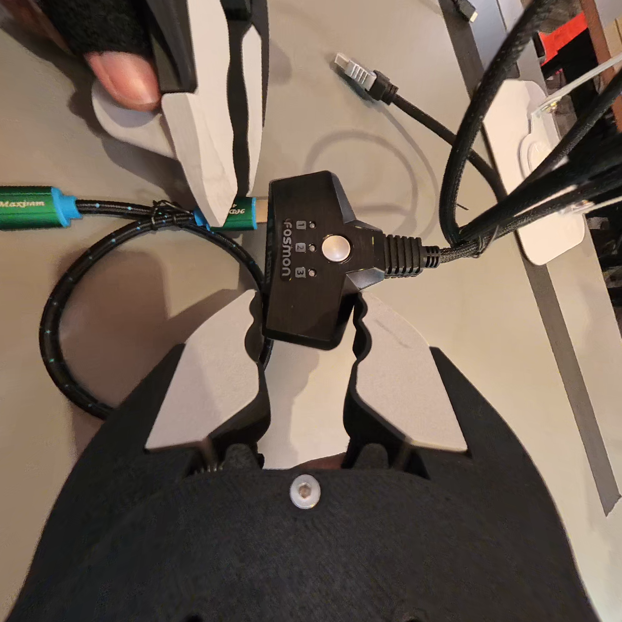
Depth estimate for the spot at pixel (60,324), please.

About 133 mm from the camera.

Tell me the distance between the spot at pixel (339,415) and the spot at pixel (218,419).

My estimate is 143 mm.

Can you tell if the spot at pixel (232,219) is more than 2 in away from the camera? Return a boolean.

true

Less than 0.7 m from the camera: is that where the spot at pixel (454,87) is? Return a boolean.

true

